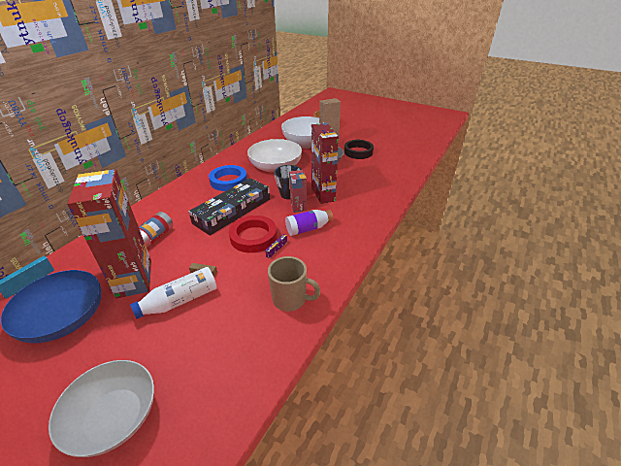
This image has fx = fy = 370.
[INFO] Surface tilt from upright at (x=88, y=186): 90 degrees
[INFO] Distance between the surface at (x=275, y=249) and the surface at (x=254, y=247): 4.6 centimeters
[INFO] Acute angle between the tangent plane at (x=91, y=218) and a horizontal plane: 90 degrees
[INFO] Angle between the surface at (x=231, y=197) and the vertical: 90 degrees
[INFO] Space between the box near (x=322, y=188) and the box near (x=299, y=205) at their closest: 4.1 centimeters
